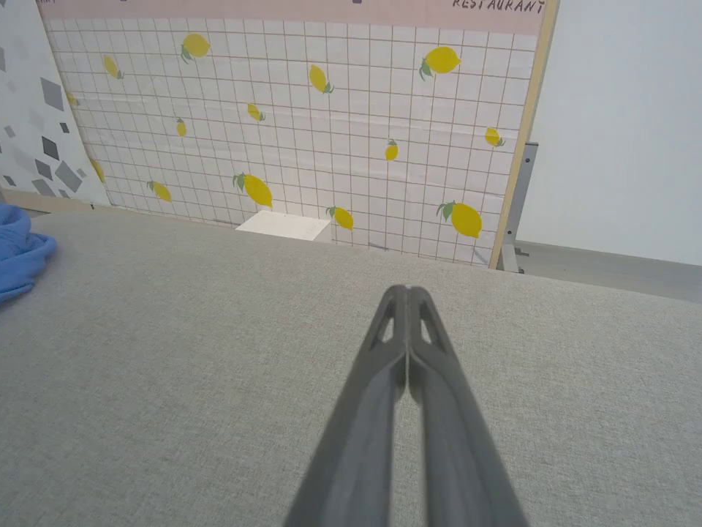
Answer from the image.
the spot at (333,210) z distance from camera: 101 centimetres
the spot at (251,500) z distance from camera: 22 centimetres
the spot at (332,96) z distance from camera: 85 centimetres
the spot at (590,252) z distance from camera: 97 centimetres
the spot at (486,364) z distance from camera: 29 centimetres
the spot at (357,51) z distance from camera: 78 centimetres
